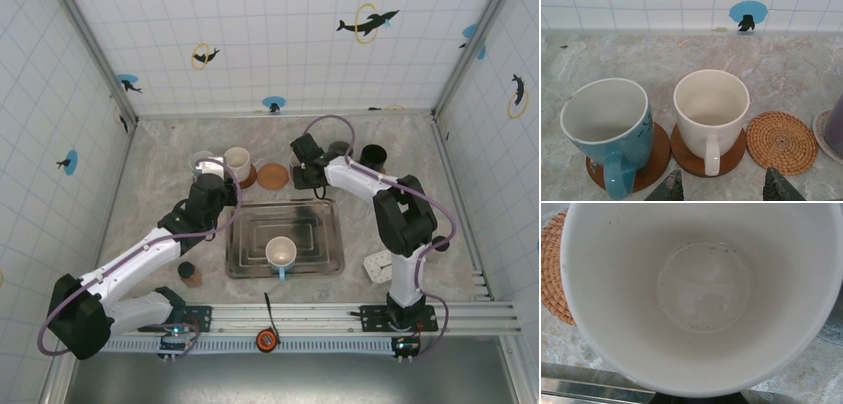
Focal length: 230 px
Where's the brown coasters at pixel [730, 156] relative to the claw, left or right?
right
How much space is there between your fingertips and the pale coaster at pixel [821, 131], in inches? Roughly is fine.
12
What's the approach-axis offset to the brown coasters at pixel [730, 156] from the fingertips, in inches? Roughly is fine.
7
